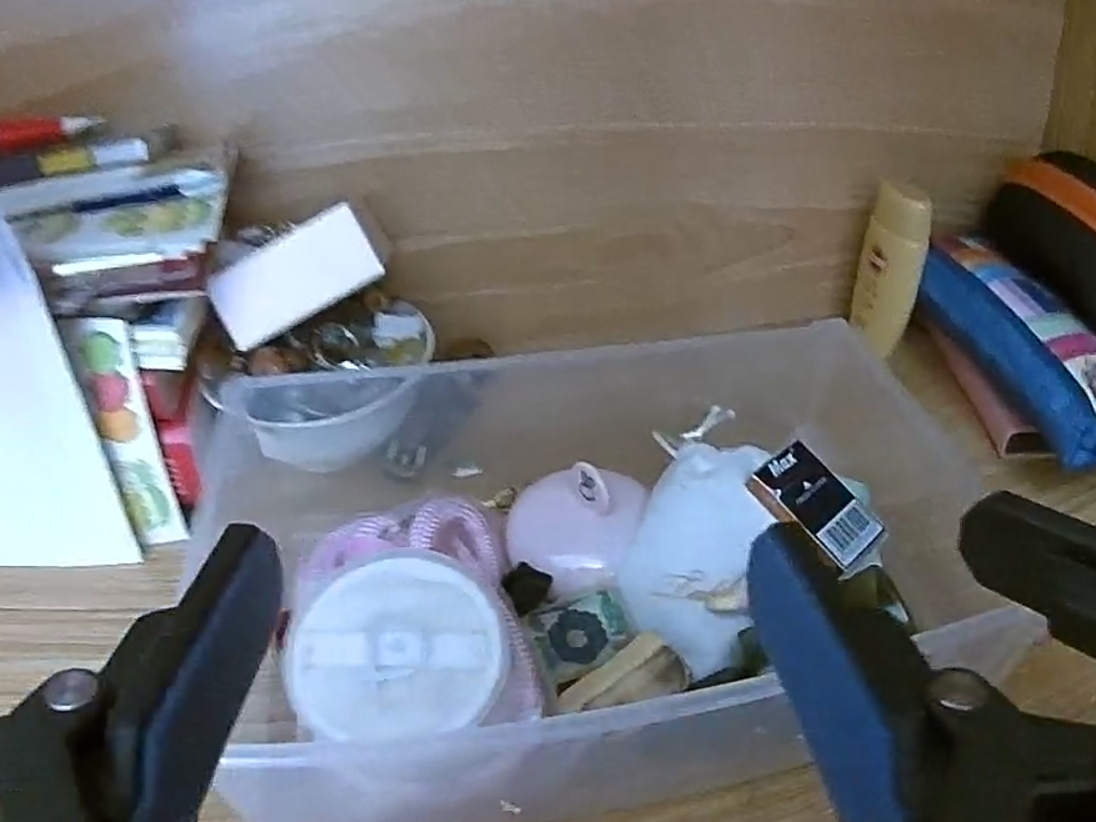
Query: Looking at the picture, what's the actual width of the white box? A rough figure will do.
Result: 36 mm.
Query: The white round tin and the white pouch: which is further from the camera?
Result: The white pouch.
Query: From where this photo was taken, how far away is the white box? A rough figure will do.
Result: 302 mm.
